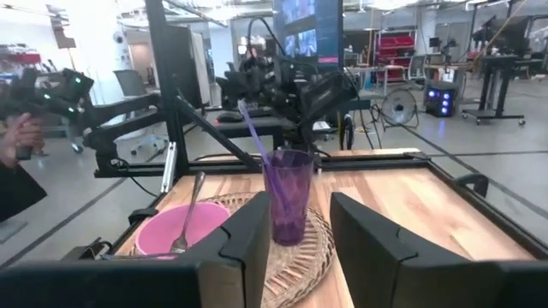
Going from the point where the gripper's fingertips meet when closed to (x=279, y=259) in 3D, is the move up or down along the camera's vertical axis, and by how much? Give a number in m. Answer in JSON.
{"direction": "down", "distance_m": 0.156}

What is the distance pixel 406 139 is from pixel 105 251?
4222 millimetres

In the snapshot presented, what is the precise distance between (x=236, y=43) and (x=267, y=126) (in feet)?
14.579

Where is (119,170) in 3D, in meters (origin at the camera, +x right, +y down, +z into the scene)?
(-0.482, 0.042, 0.850)

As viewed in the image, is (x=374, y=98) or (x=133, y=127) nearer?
(x=133, y=127)

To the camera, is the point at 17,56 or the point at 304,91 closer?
the point at 304,91

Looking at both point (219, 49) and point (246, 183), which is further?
point (219, 49)

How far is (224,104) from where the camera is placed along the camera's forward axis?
2.280ft

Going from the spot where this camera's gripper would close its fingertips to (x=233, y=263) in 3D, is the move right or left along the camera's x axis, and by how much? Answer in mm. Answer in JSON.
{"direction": "left", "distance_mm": 19}

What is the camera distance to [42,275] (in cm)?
3.4

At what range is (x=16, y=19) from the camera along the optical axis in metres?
3.773

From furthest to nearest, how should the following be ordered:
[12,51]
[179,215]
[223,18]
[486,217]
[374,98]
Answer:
1. [223,18]
2. [12,51]
3. [374,98]
4. [486,217]
5. [179,215]

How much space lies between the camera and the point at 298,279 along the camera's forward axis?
42.6 centimetres

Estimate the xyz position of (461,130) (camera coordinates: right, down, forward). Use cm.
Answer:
(294.5, -42.1, 434.4)

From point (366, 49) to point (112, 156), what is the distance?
5.400m

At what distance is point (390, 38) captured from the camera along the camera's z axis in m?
5.275

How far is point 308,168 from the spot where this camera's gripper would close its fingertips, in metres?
0.342

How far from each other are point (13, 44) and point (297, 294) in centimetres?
517.7

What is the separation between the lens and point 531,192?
246.0cm

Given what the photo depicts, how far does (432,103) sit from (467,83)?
2.802 feet

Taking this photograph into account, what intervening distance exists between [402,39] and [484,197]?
5541 mm

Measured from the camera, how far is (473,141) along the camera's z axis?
3795 mm

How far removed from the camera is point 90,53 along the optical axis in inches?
152.10

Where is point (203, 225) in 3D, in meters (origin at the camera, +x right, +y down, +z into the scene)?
(-0.132, 0.126, 0.506)

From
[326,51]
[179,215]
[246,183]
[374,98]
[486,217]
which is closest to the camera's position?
[179,215]

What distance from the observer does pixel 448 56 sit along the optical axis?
5.227 metres

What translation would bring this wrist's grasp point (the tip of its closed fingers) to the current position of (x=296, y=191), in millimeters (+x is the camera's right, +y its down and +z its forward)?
(24, 38, 346)
